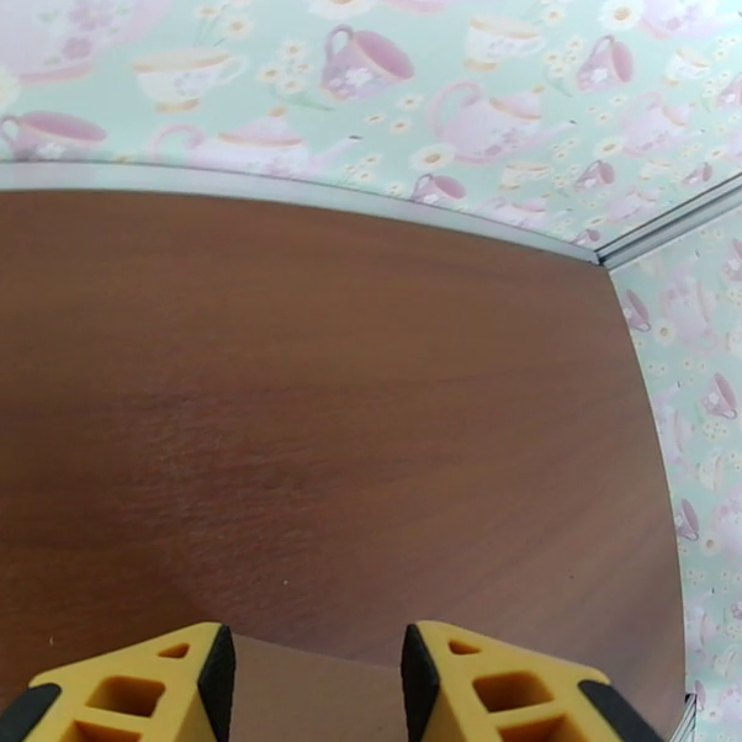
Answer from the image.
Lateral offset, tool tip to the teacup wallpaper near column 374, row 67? I'd say 3.0 centimetres right.
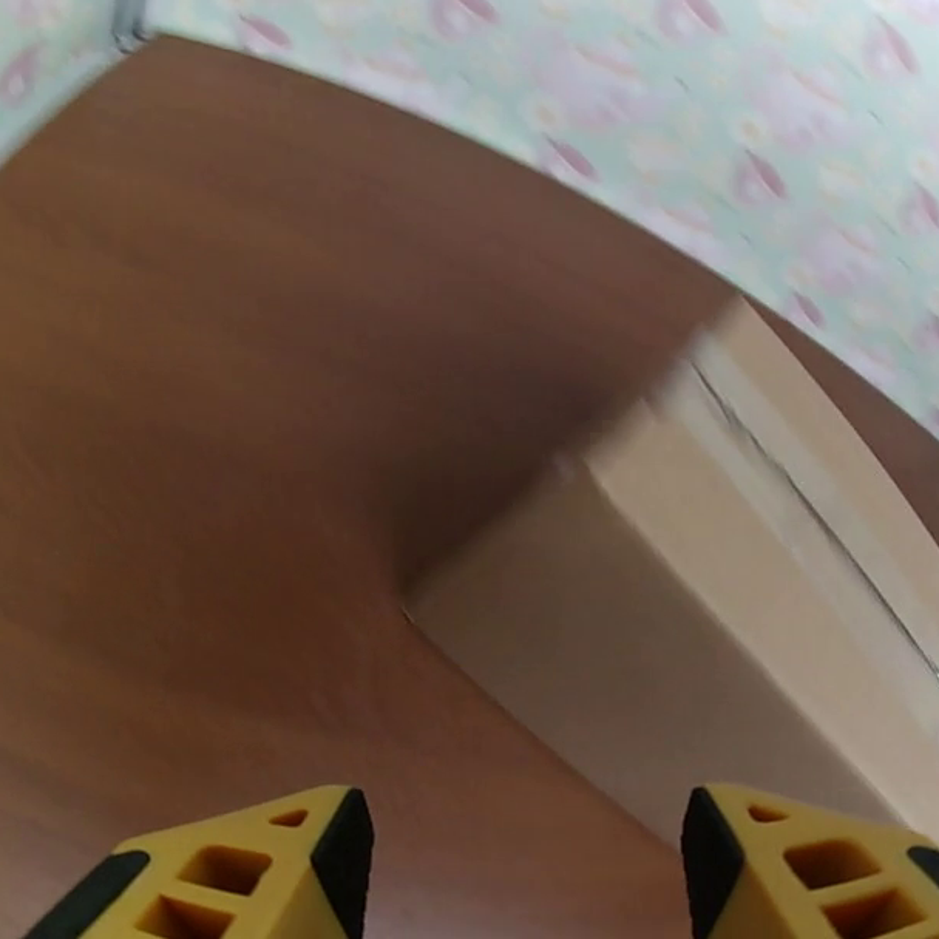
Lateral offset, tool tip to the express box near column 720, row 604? I'd say 5.2 centimetres right.
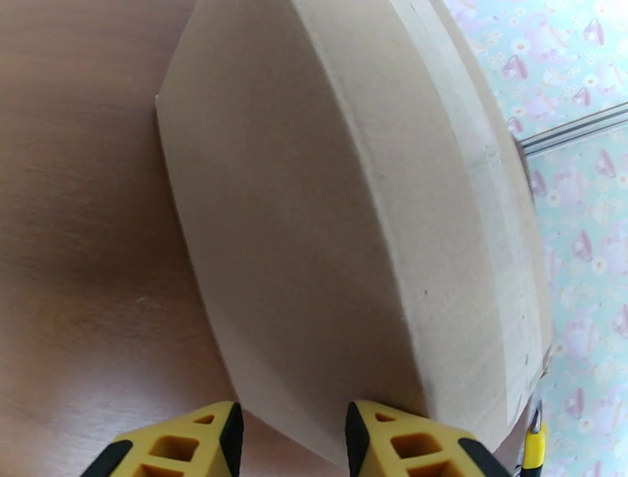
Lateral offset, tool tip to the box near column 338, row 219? I'd say 0.8 centimetres right.
